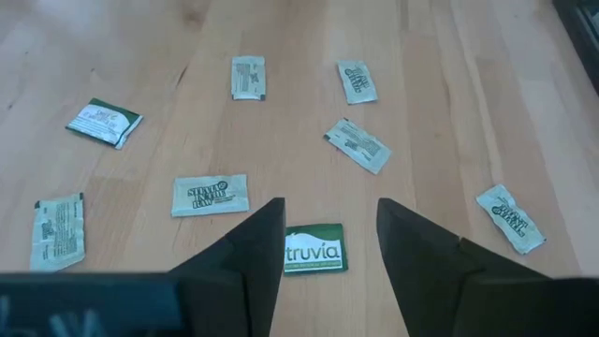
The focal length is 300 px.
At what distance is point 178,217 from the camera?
248 mm

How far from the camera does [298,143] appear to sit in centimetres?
29.2

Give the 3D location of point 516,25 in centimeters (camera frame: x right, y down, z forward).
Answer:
(30.1, -19.6, 41.3)

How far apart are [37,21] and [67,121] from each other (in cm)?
15.0

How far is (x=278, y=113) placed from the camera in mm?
306

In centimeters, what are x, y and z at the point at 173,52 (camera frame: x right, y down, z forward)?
(-13.5, -12.6, 33.1)

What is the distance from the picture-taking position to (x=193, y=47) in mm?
337

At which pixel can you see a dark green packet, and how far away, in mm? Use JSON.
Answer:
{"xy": [314, 248], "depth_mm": 244}

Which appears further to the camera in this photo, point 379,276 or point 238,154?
point 238,154

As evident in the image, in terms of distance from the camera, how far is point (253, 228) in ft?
0.259

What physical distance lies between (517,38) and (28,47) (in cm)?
58.0

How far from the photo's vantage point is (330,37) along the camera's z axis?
366 mm

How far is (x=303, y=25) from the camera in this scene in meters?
0.372

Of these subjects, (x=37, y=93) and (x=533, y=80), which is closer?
(x=37, y=93)

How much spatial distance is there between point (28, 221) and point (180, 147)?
0.126 metres

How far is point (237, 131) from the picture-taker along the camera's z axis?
0.956 ft

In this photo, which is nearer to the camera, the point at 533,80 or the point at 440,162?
the point at 440,162

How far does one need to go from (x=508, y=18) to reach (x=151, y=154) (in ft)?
1.614
